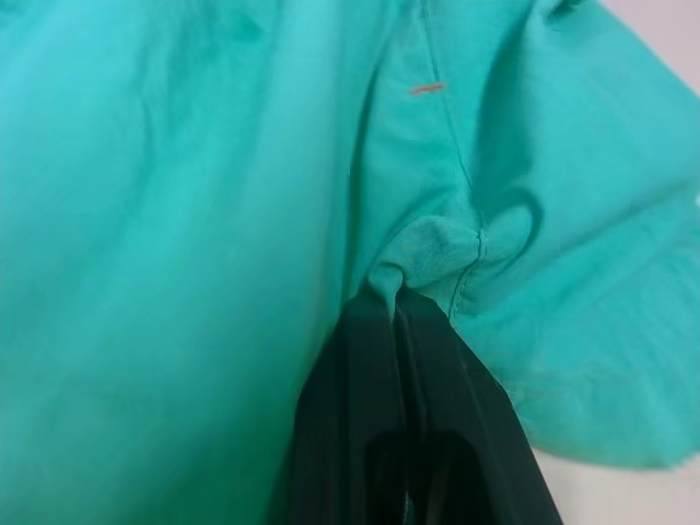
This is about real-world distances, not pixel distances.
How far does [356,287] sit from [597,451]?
0.210 feet

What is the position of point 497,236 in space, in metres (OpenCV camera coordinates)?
(0.032, -0.006, 0.094)

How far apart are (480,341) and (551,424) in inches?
0.92

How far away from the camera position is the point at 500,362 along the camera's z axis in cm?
9.3

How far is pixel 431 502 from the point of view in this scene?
0.062m

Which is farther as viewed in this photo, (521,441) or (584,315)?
(584,315)

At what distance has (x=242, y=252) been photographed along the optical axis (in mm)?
78

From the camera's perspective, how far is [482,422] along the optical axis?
0.060 metres

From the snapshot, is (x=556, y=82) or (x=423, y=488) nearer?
(x=423, y=488)

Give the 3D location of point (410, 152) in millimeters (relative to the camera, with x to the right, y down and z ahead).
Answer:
(14, -27, 103)

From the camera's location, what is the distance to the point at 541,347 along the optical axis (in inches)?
3.74

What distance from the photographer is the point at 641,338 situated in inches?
3.93

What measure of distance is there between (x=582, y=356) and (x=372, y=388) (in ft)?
0.193

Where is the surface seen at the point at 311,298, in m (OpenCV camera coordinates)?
(-0.007, 0.006, 0.079)

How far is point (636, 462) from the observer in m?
0.092

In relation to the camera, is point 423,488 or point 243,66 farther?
point 243,66

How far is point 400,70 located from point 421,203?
0.038 m

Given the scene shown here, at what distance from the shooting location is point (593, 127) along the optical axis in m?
0.107

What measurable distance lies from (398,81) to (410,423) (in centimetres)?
8.3

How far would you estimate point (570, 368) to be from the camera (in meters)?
0.095

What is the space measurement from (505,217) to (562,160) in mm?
21
